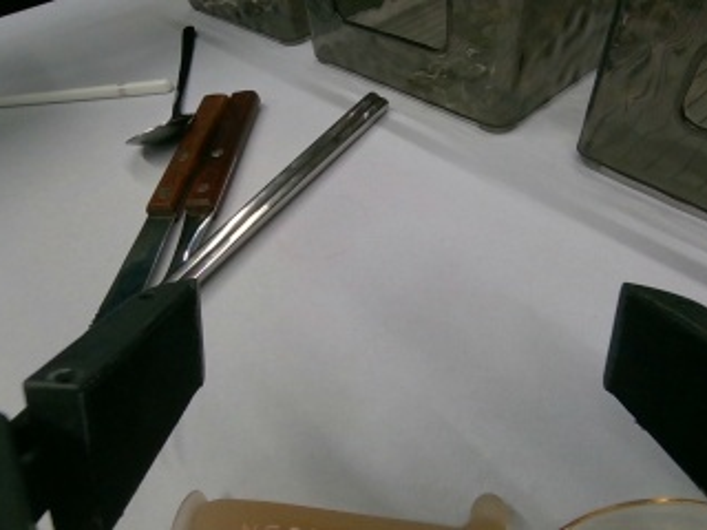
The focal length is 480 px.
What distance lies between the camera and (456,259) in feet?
0.59

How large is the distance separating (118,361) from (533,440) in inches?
4.43

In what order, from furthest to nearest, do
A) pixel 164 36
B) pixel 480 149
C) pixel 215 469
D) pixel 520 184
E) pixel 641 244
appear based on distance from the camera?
pixel 164 36 > pixel 480 149 > pixel 520 184 > pixel 641 244 > pixel 215 469

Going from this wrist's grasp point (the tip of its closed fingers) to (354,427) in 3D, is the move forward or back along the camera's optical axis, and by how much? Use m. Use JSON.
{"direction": "forward", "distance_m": 0.030}

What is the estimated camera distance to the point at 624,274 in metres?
0.17

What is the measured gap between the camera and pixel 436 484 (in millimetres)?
128

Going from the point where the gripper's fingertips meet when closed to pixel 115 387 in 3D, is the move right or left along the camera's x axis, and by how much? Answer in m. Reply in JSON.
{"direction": "left", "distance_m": 0.041}

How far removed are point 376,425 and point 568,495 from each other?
54 millimetres

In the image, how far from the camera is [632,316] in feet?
0.28

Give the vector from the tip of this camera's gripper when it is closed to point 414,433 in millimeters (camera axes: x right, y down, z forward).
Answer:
(8, 42, 26)

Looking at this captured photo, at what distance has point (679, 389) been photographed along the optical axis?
7.5 centimetres

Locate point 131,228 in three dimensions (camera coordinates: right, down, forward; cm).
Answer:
(-10.1, -1.7, 21.9)

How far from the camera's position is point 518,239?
0.18 meters

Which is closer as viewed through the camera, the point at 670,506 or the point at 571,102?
the point at 670,506

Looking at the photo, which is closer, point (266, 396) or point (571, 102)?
point (266, 396)

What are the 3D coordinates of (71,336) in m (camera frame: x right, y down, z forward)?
(-0.106, 0.027, 0.180)

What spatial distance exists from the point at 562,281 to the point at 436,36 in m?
0.14

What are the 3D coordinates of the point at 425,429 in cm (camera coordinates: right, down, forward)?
(2.1, 4.8, 13.9)

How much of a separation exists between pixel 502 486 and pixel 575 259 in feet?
0.29

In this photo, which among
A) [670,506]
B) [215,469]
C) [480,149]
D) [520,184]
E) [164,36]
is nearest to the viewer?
[670,506]

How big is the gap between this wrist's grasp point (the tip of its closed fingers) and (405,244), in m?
0.08

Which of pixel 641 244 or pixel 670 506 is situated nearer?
pixel 670 506

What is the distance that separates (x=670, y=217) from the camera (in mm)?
181

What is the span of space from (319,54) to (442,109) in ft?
0.33

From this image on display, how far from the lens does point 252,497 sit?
0.435ft

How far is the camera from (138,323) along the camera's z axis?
74mm
